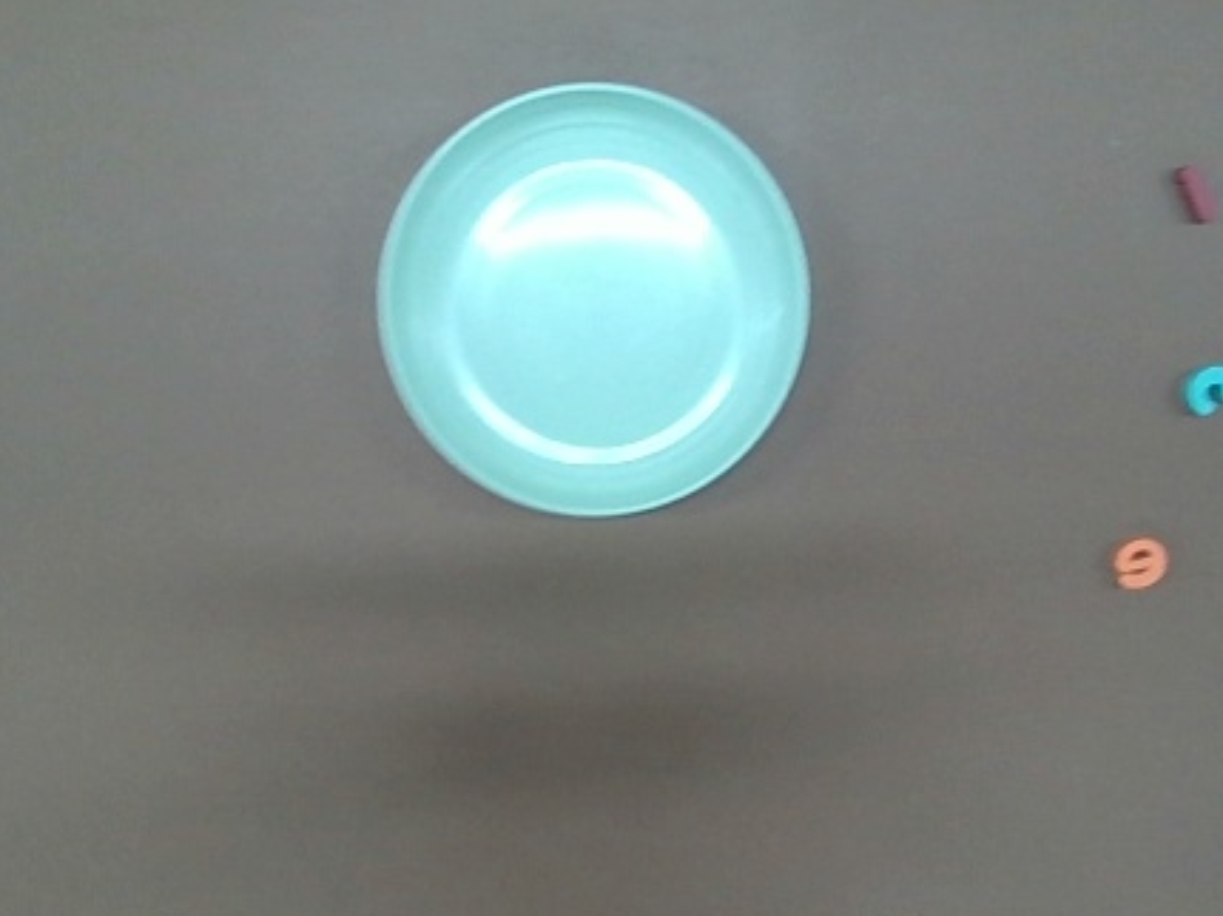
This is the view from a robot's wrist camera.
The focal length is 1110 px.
The span of the plate from edge to edge is 19.8 centimetres.
From the lens, the plate is about 52.2 centimetres away.
